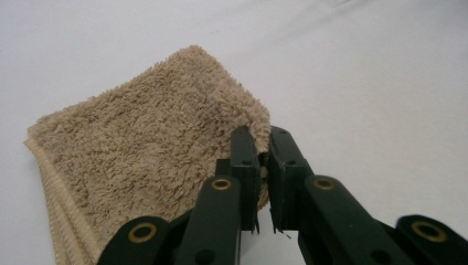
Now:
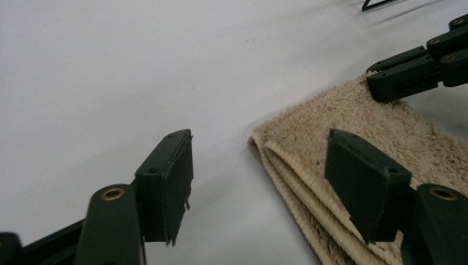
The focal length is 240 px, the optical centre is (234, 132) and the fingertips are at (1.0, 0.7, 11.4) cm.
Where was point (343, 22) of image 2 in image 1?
[314, 4]
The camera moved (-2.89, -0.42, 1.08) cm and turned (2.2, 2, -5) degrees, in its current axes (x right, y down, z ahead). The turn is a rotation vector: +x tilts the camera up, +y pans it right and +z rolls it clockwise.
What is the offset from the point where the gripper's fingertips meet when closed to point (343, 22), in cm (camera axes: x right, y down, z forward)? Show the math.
Match in image 1: (314, 4)
Lens distortion: small
Without the rotation = (314, 4) rotated by (-2.2, -2, 5) degrees = (313, 24)
Parallax in x = 313 - 343 = -30 px
Pixels from centre = 313 - 234 = 79 px
Depth = (focal length × move right - pixels from centre × move ahead) / parallax = (240 × (-2.89) - 79 × 1.08) / (-30) = (-693.6 - 85.32) / (-30) = -778.92 / (-30) = 26.0 cm
Right of the camera ≈ 12.0 cm
Down from the camera ≈ -12.0 cm
From the fingertips = (right, down, depth) - fingertips = (12.0, -12.0, 26.0) - (1.0, 0.7, 11.4) = (11.0, -12.7, 14.6) cm
Would closing now pinch that exact spot? no
